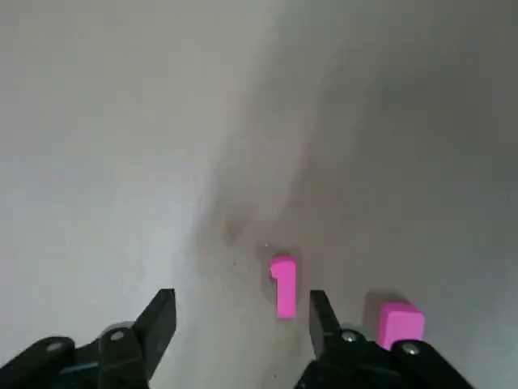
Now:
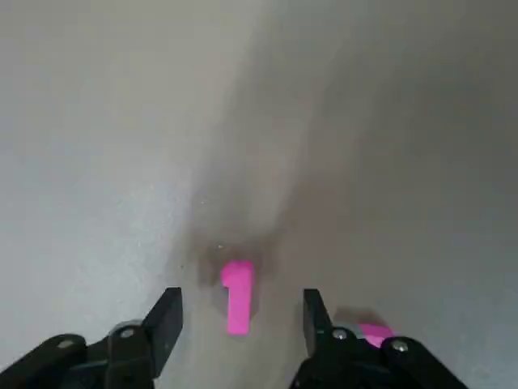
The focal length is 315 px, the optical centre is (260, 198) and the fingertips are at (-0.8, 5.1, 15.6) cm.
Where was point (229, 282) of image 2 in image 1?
[276, 274]
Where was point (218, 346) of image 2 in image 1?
[269, 329]
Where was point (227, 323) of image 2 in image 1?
[277, 309]
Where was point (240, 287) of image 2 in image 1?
[286, 277]
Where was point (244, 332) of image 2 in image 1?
[291, 316]
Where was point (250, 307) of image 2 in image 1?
[296, 294]
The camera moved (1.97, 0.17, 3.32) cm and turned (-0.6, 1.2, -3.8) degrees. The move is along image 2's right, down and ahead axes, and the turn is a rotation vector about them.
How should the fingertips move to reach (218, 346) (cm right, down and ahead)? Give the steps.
Match in image 1: (269, 329)
Lens distortion: small
Without the rotation = (269, 329) rotated by (0.6, -1.2, 3.8) degrees = (254, 325)
Shift in x = 254 - 218 = 36 px
Pixels from centre = 254 - 260 = -6 px
Depth = (focal length · move right - pixels from centre · move ahead) / shift = (315 · 1.97 - (-6) · 3.32) / 36 = (620.55 - (-19.92)) / 36 = 640.47 / 36 = 17.8 cm
Right of the camera = (x - centre x) · depth / focal length = (218 - 260) · 17.8 / 315 = -2.4 cm
Down from the camera = (y - centre y) · depth / focal length = (346 - 198) · 17.8 / 315 = 8.4 cm
Offset = (right, down, depth) - fingertips = (-2.4, 8.4, 17.8) - (-0.8, 5.1, 15.6) = (-1.6, 3.3, 2.2) cm
Between the fingers? no
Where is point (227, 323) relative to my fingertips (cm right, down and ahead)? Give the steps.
Match in image 1: (277, 309)
Lens distortion: small
Without the rotation = (277, 309) rotated by (0.6, -1.2, 3.8) degrees = (263, 306)
Shift in x = 263 - 227 = 36 px
Pixels from centre = 263 - 260 = 3 px
Depth = (focal length · move right - pixels from centre · move ahead) / shift = (315 · 1.97 - 3 · 3.32) / 36 = (620.55 - 9.96) / 36 = 610.59 / 36 = 17.0 cm
Right of the camera = (x - centre x) · depth / focal length = (227 - 260) · 17.0 / 315 = -1.8 cm
Down from the camera = (y - centre y) · depth / focal length = (323 - 198) · 17.0 / 315 = 6.7 cm
Offset = (right, down, depth) - fingertips = (-1.8, 6.7, 17.0) - (-0.8, 5.1, 15.6) = (-1.0, 1.6, 1.4) cm
Between the fingers? no
